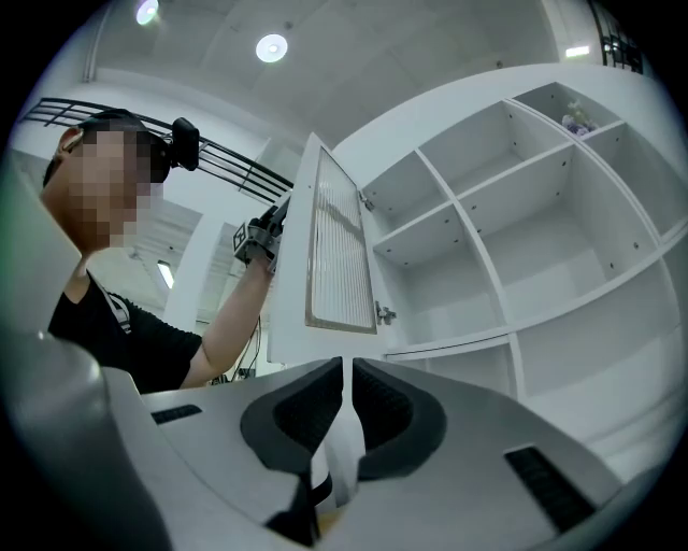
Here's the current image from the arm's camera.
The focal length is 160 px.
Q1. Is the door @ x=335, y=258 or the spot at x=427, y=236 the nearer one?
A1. The door @ x=335, y=258 sits closer.

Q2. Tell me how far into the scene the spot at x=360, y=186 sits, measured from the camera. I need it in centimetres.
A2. About 67.6cm.

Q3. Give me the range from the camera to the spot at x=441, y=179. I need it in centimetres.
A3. Around 38.9cm.

